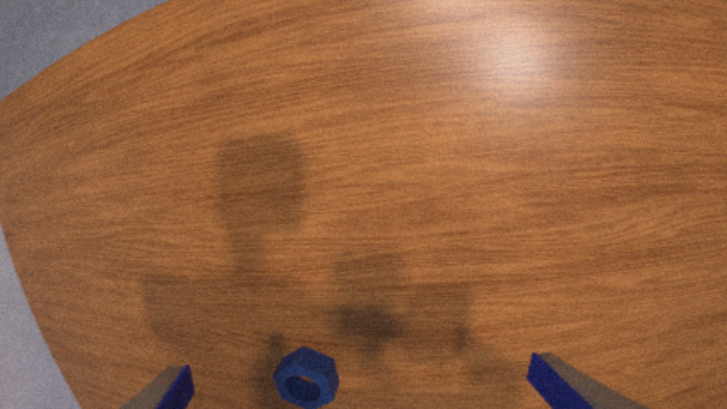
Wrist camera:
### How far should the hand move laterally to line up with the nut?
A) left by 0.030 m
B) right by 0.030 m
A

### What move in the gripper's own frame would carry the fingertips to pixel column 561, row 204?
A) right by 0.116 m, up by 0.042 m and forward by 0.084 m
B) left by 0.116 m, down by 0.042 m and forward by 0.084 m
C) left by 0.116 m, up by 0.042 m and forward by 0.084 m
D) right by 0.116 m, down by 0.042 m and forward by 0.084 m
A

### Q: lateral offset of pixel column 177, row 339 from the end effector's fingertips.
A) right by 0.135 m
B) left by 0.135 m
B

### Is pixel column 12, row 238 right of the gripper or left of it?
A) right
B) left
B

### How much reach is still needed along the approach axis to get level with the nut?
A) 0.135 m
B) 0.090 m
A

